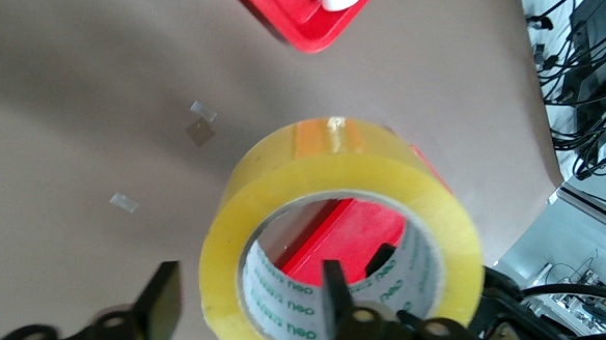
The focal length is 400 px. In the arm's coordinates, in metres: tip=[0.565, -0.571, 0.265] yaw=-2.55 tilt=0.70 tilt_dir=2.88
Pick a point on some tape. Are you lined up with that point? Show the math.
Tape: pixel (266, 315)
Spot straight below the gripper: (242, 263)
Gap right in the image ≈ 0.007 m
Gap up in the image ≈ -0.037 m
Image right, in the arm's axes = (cos(yaw), sin(yaw)) = (cos(-2.55), sin(-2.55)) = (-0.830, -0.558)
Image up, in the arm's axes = (-sin(yaw), cos(yaw)) = (0.558, -0.830)
Move = gap right × image right + gap up × image up = 0.007 × (-0.830, -0.558) + (-0.037) × (0.558, -0.830) = (-0.026, 0.027) m
Goal = tip + move = (0.565, -0.571) + (-0.026, 0.027) = (0.539, -0.544) m
Length of the move = √((-0.026)² + 0.027²) = 0.037 m
Lined up (within 0.02 m)? 0.037 ≥ 0.02, so no
